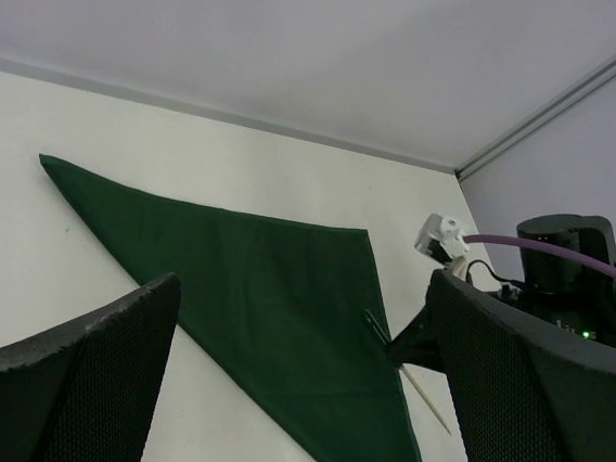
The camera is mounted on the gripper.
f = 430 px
Range to the spot at (541, 381), in inches? Digits only. 3.1
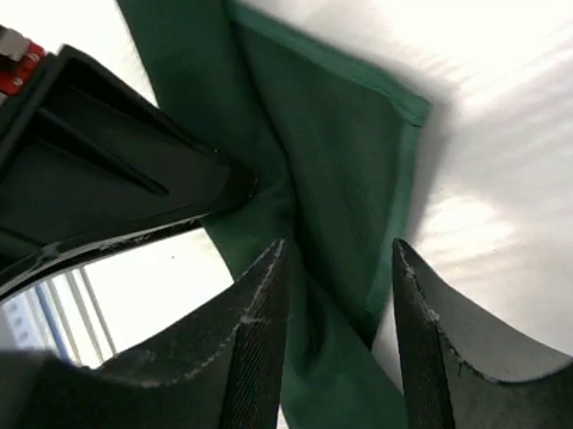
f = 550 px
Range to the spot at (344, 104), in inches? Digits only. 7.7
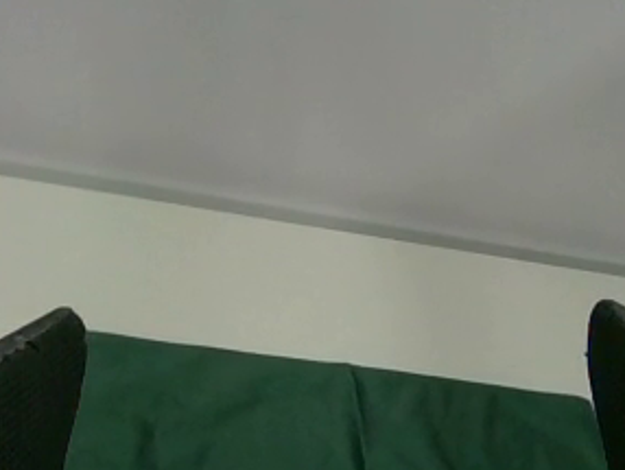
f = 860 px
Range to the spot at (134, 276), in inches? Digits only. 29.6
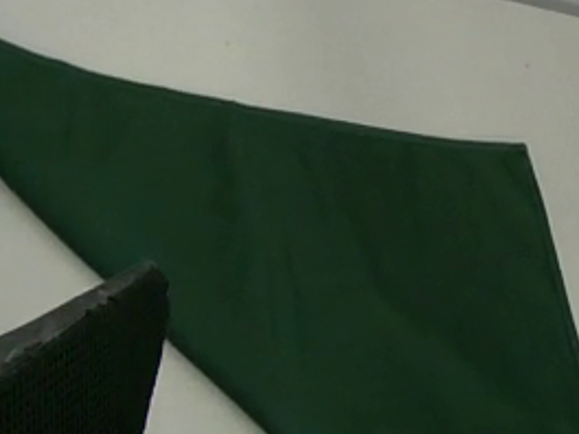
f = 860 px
Range to the spot at (62, 71), in inches? Digits only. 21.1
